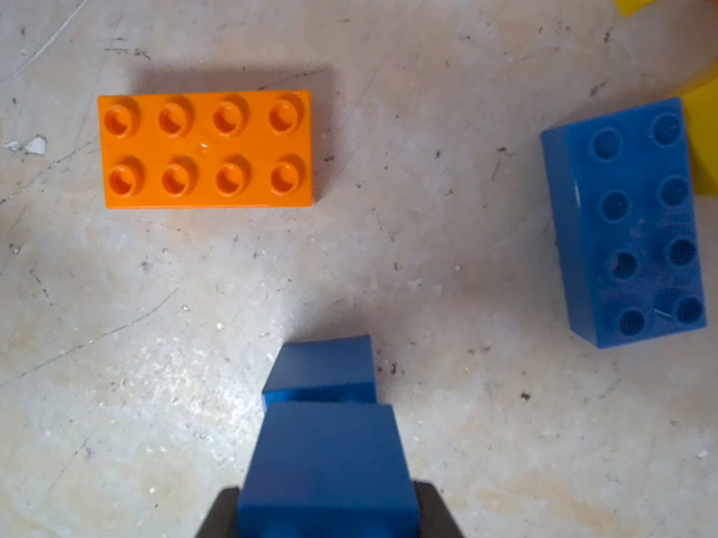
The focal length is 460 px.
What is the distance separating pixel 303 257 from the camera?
0.527ft

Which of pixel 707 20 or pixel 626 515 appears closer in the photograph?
pixel 707 20

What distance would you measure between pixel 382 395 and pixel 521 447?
0.053 metres

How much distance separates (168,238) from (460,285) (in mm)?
104

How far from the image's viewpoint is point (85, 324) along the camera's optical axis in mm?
161

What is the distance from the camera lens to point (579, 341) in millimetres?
168

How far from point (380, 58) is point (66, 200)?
118 millimetres

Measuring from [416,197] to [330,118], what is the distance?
38 millimetres

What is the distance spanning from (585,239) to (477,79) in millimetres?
59

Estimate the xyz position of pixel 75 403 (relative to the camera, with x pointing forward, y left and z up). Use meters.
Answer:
(0.165, 0.107, -0.047)

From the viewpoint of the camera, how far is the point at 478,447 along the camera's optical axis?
17.3cm

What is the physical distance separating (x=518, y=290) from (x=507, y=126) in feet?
0.170

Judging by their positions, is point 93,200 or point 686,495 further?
point 686,495

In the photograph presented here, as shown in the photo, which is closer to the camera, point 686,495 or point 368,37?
point 368,37

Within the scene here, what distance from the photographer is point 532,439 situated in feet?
0.567

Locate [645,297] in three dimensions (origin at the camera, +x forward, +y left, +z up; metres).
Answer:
(0.147, -0.085, -0.008)

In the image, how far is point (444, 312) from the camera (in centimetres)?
16.5

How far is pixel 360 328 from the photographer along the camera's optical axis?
16.5 centimetres

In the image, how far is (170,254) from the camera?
0.159m

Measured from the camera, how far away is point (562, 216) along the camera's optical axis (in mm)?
154

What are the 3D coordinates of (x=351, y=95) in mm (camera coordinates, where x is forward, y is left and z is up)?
(154, 3, 54)
